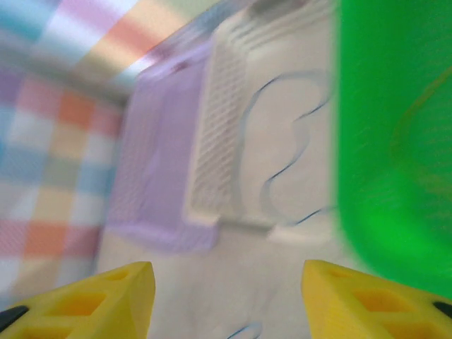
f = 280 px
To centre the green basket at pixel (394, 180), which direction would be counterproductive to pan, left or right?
left
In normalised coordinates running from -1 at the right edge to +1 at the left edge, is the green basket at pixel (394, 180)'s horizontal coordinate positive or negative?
negative
